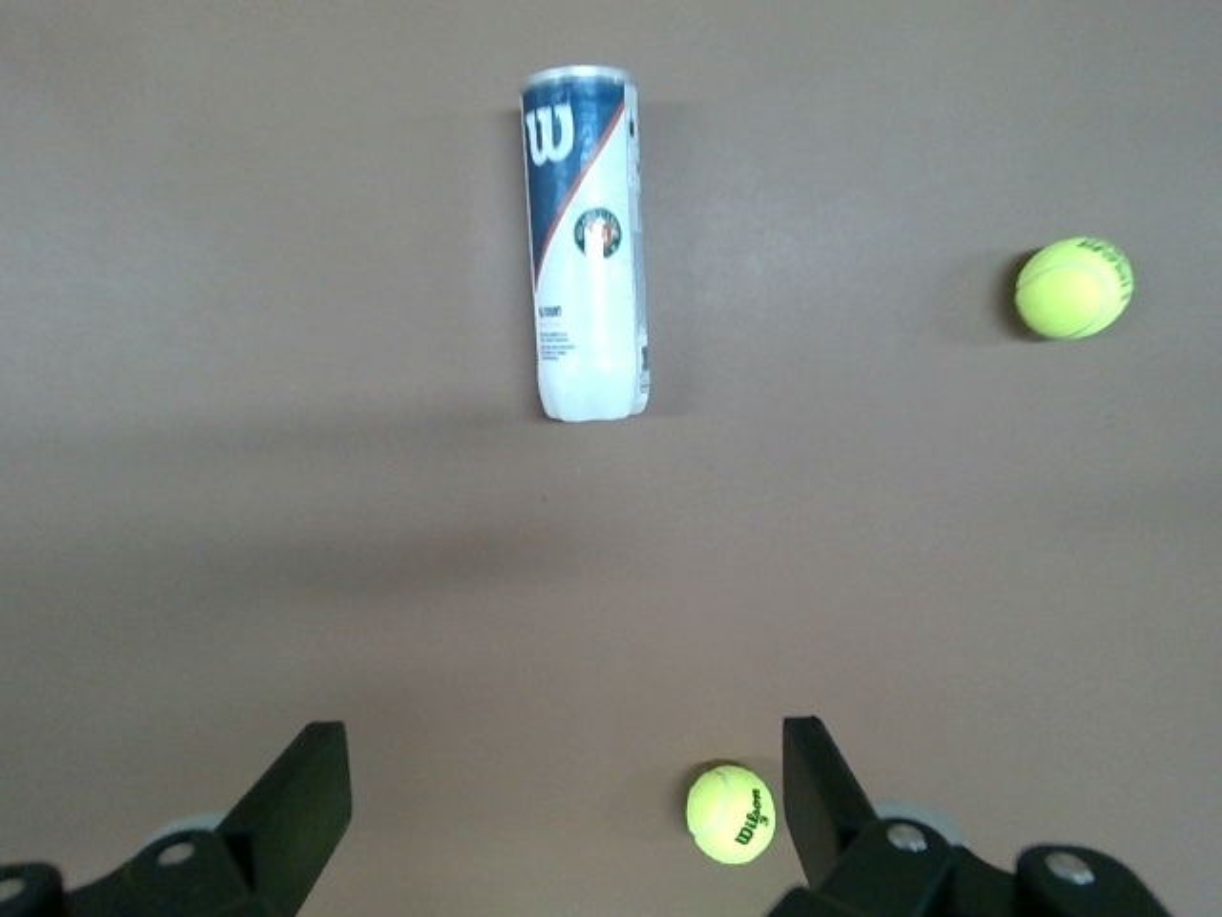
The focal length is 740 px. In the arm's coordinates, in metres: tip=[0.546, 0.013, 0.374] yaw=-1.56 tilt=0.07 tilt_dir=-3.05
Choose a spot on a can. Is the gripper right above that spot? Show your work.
Can: pixel (579, 109)
Where the gripper would land: (592, 446)
Offset right in the picture ~ -0.002 m
Offset up in the picture ~ 0.214 m
Picture right, in the arm's axes = (cos(yaw), sin(yaw)) = (cos(-1.56), sin(-1.56)) = (0.011, -1.000)
Picture up, in the arm's axes = (-sin(yaw), cos(yaw)) = (1.000, 0.011)
Move = offset right * picture right + offset up * picture up = -0.002 * (0.011, -1.000) + 0.214 * (1.000, 0.011) = (0.214, 0.004) m
Goal = tip + move = (0.546, 0.013) + (0.214, 0.004) = (0.760, 0.017) m
Length of the move = sqrt(0.214**2 + 0.004**2) = 0.214 m
Lined up (within 0.02 m)? 0.214 >= 0.02, so no
